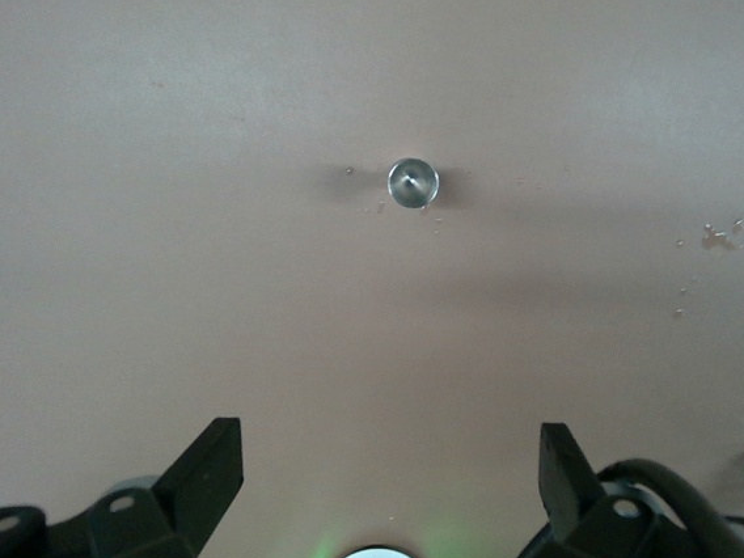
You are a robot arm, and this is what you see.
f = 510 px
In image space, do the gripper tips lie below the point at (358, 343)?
Yes.
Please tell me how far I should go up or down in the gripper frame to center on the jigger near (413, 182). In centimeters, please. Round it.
Up 11 cm.
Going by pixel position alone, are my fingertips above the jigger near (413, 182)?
No.
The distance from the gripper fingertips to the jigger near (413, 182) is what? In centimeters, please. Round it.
Approximately 42 cm.
